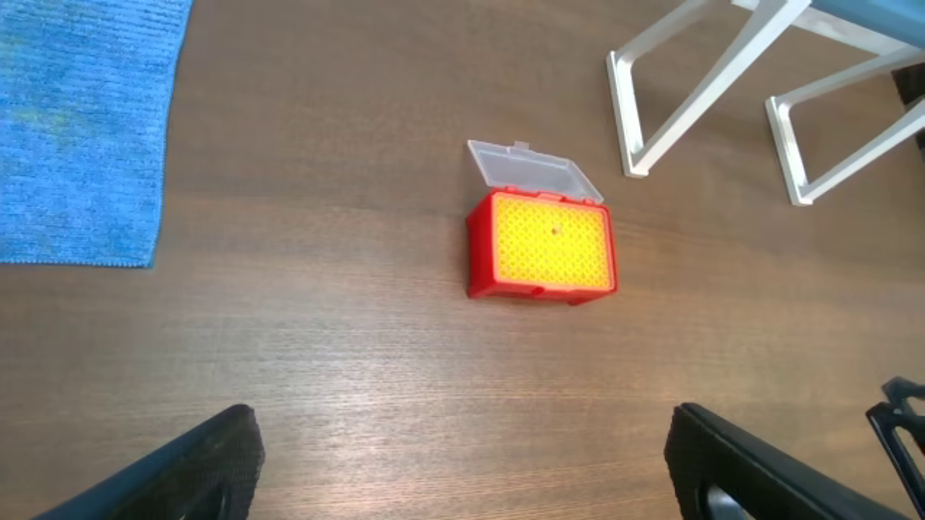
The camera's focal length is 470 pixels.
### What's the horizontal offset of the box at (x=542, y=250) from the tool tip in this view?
5.8 centimetres right.

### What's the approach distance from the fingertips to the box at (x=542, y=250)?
30.4 centimetres.

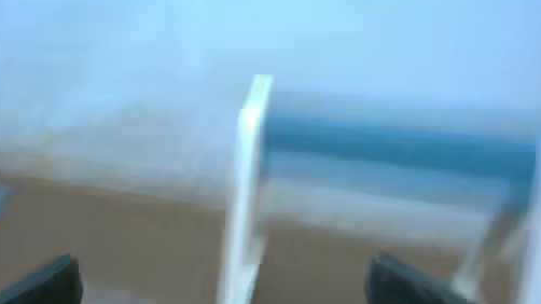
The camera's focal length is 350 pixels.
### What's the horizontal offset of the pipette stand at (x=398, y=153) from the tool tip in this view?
16.9 centimetres right.

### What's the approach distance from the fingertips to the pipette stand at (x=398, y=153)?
23.6 centimetres.

